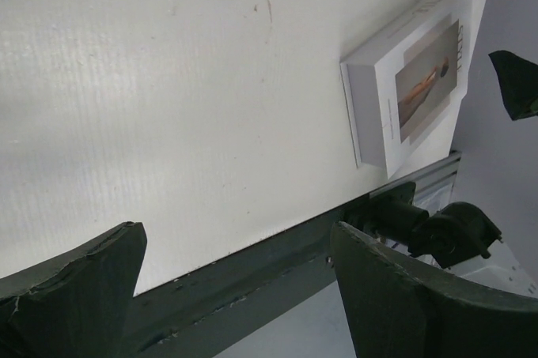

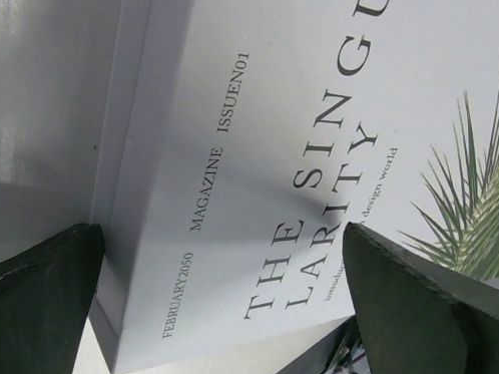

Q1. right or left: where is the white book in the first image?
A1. Right

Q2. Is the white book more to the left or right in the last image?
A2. Right

